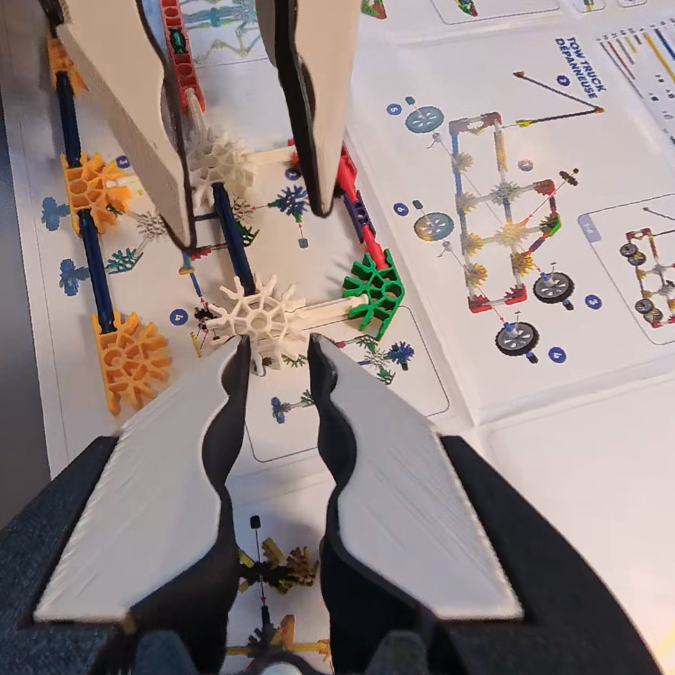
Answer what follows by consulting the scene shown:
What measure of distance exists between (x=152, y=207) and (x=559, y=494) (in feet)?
0.62

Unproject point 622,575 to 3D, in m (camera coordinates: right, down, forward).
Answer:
(0.093, 0.081, 0.159)

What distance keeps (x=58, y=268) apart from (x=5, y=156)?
0.06 meters

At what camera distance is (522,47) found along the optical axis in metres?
0.27

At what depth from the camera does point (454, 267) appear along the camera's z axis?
8.04 inches

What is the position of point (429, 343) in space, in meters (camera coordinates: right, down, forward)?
(0.033, 0.005, 0.186)

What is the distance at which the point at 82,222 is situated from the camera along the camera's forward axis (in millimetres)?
176

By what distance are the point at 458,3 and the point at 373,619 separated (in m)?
0.30

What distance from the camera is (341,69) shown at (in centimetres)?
14.9

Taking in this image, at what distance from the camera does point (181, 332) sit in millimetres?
170

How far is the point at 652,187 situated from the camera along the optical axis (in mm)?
239

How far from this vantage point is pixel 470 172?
227 millimetres

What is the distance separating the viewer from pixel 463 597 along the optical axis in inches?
2.51

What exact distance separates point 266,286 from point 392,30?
163 millimetres

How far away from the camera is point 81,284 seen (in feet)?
0.56

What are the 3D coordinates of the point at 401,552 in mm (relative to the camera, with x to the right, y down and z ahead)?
(9, 34, 70)
